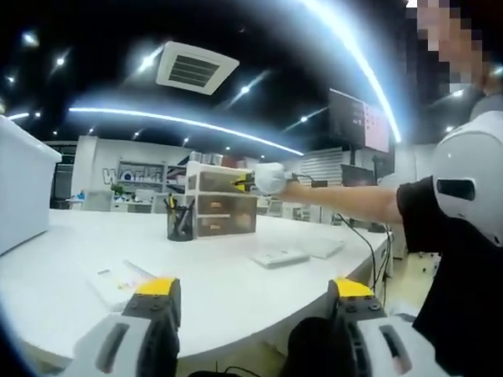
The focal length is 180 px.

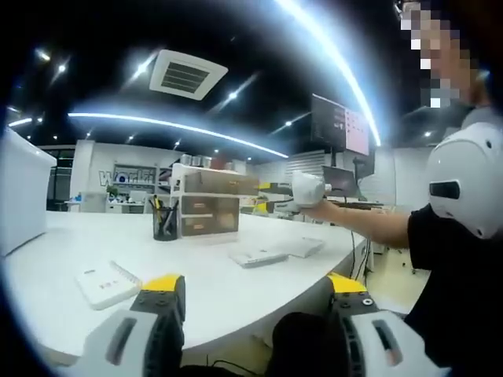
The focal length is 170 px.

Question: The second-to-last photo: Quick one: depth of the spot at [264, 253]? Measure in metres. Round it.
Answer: 0.4

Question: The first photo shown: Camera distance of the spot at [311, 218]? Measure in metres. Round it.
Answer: 4.8

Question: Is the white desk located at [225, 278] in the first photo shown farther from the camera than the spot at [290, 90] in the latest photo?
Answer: no

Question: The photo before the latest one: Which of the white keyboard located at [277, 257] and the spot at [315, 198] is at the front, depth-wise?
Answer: white keyboard located at [277, 257]

